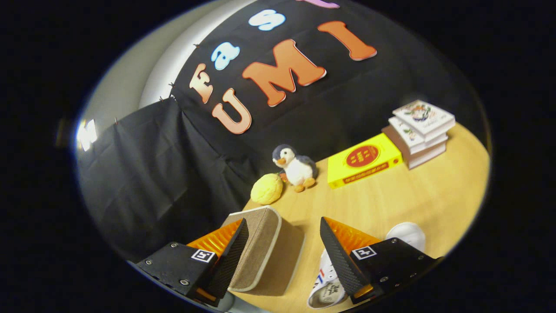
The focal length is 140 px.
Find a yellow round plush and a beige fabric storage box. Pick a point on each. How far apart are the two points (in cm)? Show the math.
Yellow round plush: pixel (266, 189), depth: about 62.1 cm
Beige fabric storage box: pixel (260, 248), depth: about 24.6 cm
Gap in the image plane: about 7.2 cm
Depth gap = 62.1 - 24.6 = 37.5 cm
Distance = sqrt(gap in the image plane^2 + depth gap^2) = sqrt(7.2^2 + 37.5^2) = 38.2 cm
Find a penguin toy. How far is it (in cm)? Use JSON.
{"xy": [295, 167], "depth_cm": 57.9}
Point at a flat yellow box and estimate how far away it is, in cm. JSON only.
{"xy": [362, 165], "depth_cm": 41.7}
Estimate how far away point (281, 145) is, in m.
0.595
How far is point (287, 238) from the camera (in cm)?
31.4
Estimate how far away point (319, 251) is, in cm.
28.2
